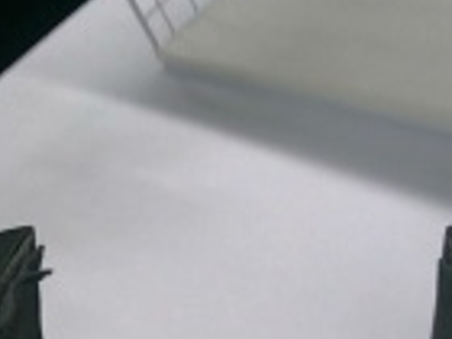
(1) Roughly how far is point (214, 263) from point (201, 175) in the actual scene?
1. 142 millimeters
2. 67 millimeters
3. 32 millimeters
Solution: 2
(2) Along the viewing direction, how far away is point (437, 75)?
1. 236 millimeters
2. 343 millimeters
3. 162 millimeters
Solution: 2
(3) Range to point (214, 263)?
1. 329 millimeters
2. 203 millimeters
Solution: 1
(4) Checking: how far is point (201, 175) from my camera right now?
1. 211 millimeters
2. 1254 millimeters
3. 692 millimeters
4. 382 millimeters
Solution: 4
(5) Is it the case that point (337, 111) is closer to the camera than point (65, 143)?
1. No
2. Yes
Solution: 2
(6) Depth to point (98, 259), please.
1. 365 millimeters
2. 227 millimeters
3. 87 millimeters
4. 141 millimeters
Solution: 1
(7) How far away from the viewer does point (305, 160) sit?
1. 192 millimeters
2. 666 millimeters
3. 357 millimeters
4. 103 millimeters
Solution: 3
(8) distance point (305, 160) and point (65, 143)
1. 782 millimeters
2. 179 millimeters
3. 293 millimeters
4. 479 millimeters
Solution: 2
